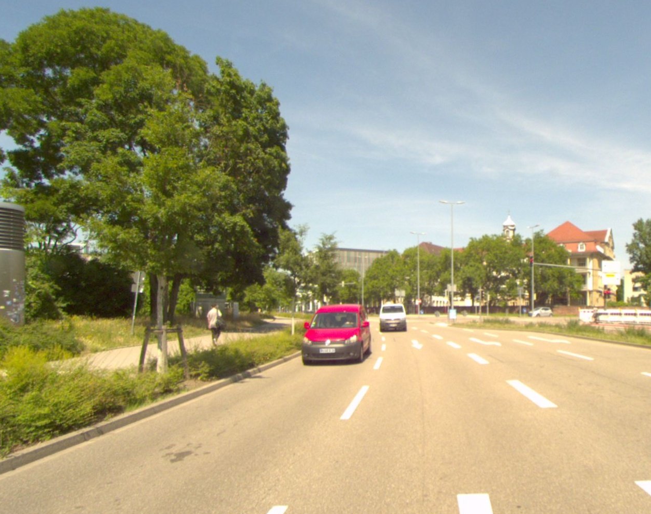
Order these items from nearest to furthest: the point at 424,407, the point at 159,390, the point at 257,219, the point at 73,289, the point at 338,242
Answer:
the point at 424,407, the point at 159,390, the point at 338,242, the point at 257,219, the point at 73,289

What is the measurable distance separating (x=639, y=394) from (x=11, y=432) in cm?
912

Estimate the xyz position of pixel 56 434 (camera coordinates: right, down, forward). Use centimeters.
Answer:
(-312, 218, 634)

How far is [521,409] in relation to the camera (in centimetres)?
685

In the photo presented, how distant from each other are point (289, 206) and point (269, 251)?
4141 millimetres

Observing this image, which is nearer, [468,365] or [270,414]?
[270,414]

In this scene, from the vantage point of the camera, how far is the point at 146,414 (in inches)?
313

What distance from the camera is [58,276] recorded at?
1503 inches

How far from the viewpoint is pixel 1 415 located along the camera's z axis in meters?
6.45

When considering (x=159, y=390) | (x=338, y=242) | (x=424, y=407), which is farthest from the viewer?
(x=338, y=242)

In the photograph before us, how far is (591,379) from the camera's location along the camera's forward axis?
8.99m

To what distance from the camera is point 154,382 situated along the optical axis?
9019 mm

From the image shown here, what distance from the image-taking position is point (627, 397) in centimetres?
707

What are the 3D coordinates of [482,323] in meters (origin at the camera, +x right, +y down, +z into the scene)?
(12.19, 5.07, 34.23)

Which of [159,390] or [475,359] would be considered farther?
[475,359]

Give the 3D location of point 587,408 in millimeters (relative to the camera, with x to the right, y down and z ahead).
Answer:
(4138, 2375, 6552)

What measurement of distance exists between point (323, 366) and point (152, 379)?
20.4ft

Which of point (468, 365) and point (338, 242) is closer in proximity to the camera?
point (468, 365)

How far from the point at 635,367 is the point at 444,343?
1101cm

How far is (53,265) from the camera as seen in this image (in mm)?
37187

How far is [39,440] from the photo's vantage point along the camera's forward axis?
20.4 feet

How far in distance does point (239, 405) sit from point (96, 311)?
34.5 meters

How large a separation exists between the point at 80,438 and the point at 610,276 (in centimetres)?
4620
